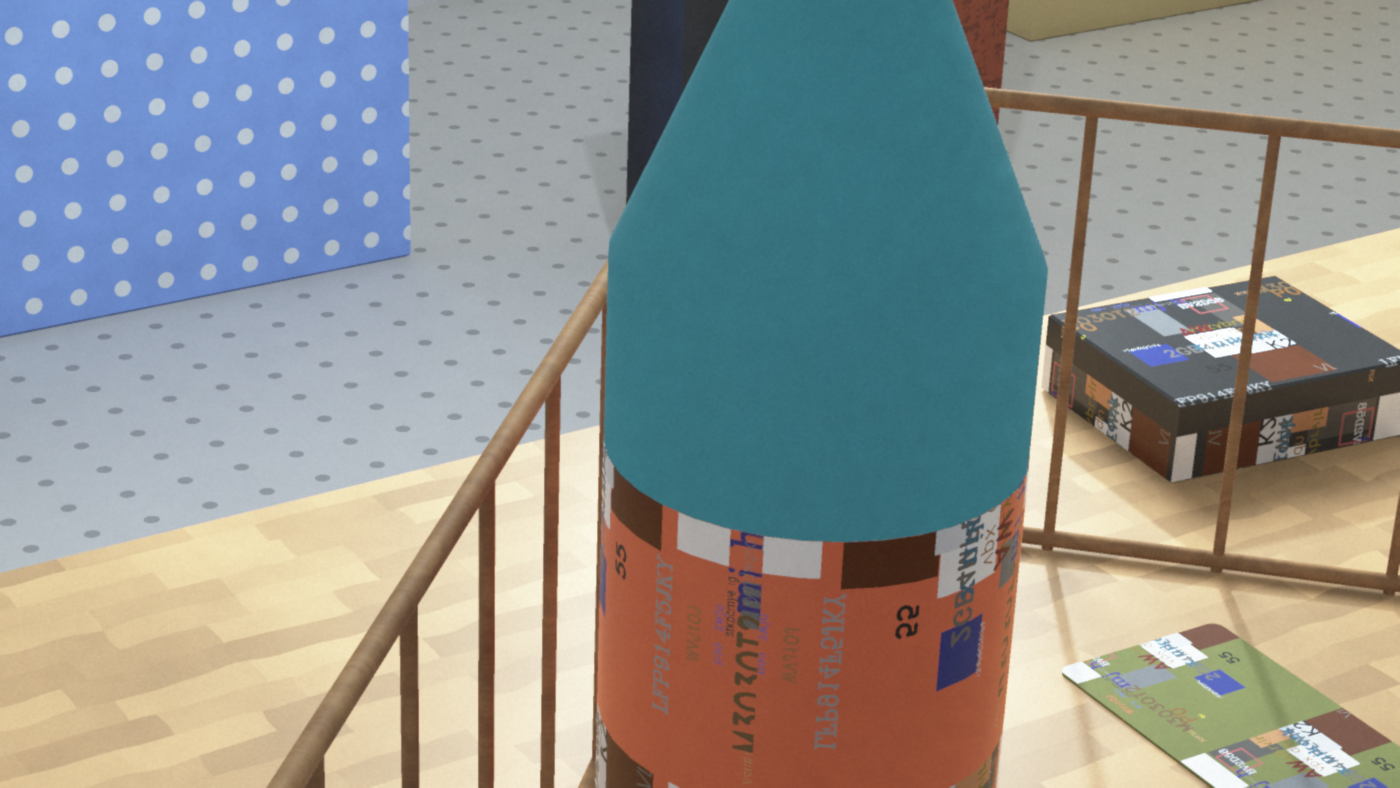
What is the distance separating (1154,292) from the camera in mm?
938

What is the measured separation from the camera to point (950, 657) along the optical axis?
1.535ft

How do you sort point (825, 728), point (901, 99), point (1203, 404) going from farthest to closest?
1. point (1203, 404)
2. point (825, 728)
3. point (901, 99)

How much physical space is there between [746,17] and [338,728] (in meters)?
0.13

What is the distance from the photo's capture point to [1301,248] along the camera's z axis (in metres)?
3.23

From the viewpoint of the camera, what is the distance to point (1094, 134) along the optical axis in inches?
28.02

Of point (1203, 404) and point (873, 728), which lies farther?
point (1203, 404)

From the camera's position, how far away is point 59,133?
280.8 centimetres

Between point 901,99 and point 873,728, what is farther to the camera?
point 873,728

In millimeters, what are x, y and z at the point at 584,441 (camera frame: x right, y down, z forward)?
(-35, 14, 817)

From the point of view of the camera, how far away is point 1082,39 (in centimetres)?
394.2

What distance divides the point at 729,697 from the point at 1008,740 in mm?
224

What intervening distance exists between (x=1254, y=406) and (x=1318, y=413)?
0.03 meters

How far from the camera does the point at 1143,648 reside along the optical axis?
0.72 meters

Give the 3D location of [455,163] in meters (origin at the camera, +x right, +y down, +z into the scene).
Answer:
(-0.306, -0.289, 3.386)

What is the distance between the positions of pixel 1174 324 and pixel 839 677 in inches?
16.24

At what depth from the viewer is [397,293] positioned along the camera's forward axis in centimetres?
300.9
